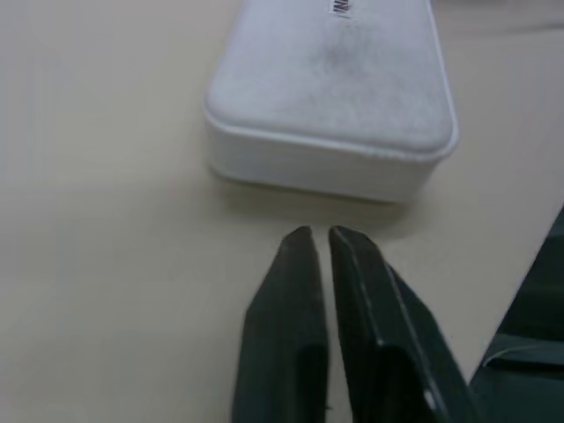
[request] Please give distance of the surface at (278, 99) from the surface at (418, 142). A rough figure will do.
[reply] 4 cm
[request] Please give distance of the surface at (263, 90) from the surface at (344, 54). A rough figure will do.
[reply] 3 cm
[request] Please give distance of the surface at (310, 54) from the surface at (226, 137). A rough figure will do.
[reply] 4 cm
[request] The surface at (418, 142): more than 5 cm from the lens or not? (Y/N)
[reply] Y
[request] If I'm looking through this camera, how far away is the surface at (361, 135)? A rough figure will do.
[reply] 10 cm
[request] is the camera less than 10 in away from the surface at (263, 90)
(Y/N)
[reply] Y
